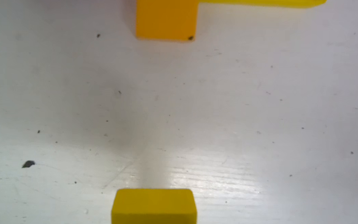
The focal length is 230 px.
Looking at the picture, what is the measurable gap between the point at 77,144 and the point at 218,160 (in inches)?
3.45

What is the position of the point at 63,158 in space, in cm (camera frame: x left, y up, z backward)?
(7.2, -2.7, -13.5)

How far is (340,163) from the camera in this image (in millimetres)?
153

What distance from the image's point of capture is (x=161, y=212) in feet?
0.250

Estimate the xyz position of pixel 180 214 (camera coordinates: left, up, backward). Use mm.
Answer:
(0, -33, -77)

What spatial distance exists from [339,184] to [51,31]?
19.4 cm

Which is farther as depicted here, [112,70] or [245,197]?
[245,197]

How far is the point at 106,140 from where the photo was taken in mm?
135

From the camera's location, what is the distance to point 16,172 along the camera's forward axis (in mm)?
133

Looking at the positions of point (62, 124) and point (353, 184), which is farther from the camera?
point (353, 184)

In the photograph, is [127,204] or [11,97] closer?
[127,204]

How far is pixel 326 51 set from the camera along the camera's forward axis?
0.450ft

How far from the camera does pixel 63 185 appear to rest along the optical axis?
0.454ft

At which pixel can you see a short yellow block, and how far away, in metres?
(153,221), 0.076 metres

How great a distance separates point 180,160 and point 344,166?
103 mm

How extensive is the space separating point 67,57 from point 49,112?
33 millimetres

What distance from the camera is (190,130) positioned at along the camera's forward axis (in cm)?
13.9

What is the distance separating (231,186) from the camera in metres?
0.149
